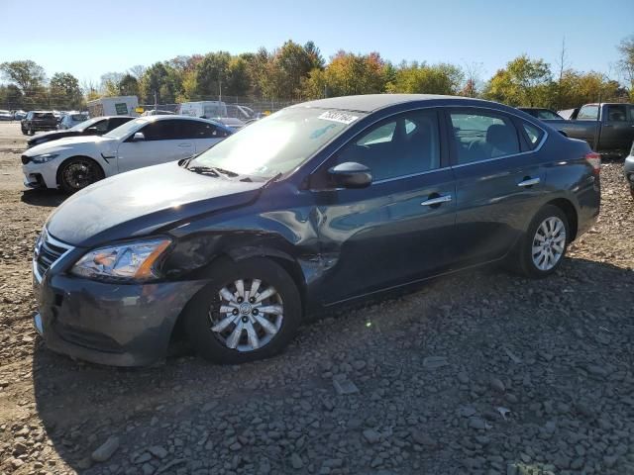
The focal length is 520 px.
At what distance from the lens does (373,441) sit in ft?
8.70

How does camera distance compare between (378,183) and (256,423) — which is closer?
(256,423)

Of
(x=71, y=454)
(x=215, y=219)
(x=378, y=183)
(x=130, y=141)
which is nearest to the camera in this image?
(x=71, y=454)

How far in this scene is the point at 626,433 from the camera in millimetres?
2742

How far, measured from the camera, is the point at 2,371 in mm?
3279

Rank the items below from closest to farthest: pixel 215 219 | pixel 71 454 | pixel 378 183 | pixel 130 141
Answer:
pixel 71 454, pixel 215 219, pixel 378 183, pixel 130 141

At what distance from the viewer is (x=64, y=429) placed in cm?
273

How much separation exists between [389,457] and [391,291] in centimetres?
148

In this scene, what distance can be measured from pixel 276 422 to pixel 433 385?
99 cm

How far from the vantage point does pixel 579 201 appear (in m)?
4.88

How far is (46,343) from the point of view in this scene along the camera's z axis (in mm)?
3111

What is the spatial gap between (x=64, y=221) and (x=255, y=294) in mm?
1317

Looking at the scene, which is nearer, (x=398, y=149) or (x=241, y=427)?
(x=241, y=427)

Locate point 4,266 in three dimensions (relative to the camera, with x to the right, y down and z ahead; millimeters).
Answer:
(-3084, 288, 5160)

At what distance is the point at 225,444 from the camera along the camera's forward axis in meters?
2.62

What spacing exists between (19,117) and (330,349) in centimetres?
6749

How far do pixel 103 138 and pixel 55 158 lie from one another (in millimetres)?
953

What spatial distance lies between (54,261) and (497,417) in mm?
2665

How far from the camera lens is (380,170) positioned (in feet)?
12.3

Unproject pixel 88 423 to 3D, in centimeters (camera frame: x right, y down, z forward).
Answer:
(-122, 99, 278)

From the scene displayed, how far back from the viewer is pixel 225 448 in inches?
102

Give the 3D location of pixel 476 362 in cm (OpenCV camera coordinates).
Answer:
(105, 82, 343)

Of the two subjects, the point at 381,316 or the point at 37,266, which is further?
the point at 381,316
